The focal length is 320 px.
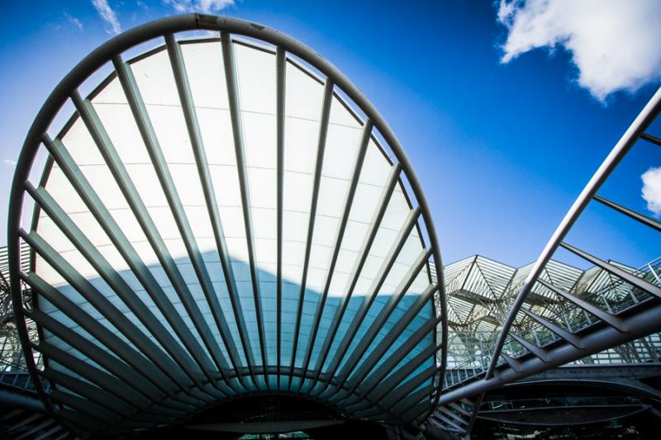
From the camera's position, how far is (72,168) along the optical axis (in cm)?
812

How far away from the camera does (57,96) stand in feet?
20.6

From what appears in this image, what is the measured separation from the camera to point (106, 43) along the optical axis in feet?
18.5

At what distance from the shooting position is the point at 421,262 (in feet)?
36.5

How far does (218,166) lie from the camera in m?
8.48

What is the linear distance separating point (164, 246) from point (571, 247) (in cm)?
1267

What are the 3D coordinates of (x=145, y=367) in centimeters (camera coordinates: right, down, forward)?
(-831, 665, 1428)

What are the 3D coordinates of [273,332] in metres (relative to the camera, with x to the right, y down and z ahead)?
(-2.99, 5.85, 16.53)

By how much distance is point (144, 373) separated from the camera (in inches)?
558

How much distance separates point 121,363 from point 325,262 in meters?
10.6

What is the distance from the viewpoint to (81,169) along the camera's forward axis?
841 cm

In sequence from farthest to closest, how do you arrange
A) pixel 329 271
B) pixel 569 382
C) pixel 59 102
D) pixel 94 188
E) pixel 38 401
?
pixel 569 382
pixel 38 401
pixel 329 271
pixel 94 188
pixel 59 102

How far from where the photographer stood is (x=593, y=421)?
26.8 meters

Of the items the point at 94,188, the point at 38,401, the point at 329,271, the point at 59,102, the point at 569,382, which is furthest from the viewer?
the point at 569,382

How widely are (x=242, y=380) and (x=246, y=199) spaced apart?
49.7 feet

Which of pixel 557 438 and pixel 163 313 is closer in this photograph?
pixel 163 313

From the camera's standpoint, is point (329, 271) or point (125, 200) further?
point (329, 271)

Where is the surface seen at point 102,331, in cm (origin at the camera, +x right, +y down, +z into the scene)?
(-880, 431, 1228)

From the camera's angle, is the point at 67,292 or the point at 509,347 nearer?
the point at 67,292

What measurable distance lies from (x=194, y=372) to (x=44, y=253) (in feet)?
30.9

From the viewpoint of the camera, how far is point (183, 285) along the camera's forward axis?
1147cm

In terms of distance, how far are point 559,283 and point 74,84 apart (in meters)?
45.7

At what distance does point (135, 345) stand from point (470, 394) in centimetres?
1713
